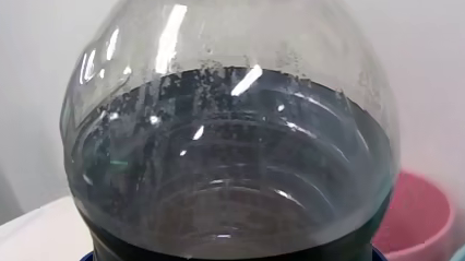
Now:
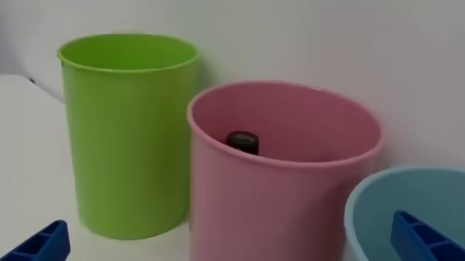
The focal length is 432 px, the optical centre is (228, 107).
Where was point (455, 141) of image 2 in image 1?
out of view
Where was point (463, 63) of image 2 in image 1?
out of view
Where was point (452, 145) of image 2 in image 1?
out of view
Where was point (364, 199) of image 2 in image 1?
out of view
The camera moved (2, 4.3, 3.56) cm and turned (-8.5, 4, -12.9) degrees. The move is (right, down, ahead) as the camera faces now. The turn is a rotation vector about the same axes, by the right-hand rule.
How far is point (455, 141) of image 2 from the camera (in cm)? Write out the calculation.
Match in image 1: out of view, so can't triangulate
Depth by eye ≈ 36.7 cm
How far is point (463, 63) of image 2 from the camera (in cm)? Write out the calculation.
Match in image 1: out of view, so can't triangulate
Depth by eye ≈ 34.7 cm
